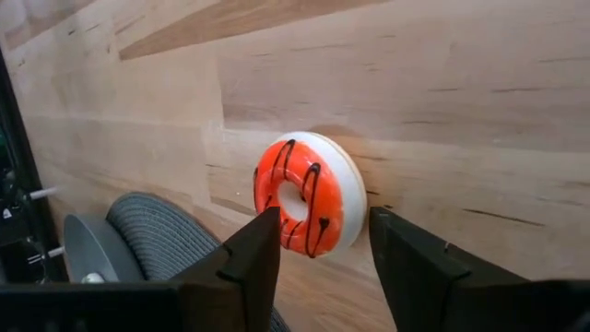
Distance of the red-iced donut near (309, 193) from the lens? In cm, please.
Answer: 11.1 centimeters
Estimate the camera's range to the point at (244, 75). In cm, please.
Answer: 14.9 centimeters
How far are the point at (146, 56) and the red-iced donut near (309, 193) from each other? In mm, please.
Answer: 157 millimeters
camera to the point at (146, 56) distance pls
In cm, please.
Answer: 19.5 centimeters
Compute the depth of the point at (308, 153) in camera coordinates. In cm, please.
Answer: 11.1 centimeters
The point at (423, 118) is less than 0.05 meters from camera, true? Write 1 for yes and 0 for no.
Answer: 0
